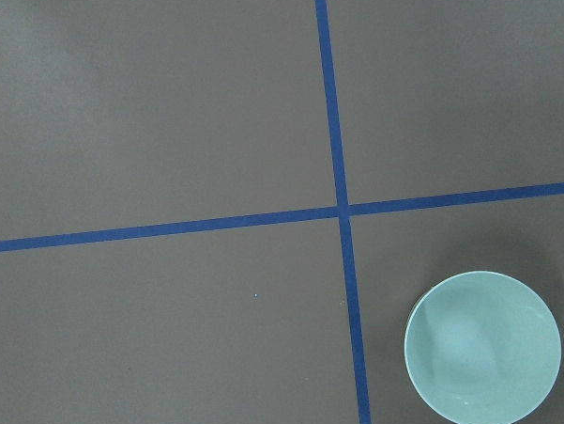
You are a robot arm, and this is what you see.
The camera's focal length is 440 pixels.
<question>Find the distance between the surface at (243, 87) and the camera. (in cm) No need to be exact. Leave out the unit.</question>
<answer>40</answer>
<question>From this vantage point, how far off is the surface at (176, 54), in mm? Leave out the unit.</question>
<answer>407</answer>
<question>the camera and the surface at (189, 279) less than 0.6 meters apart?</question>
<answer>Yes.</answer>
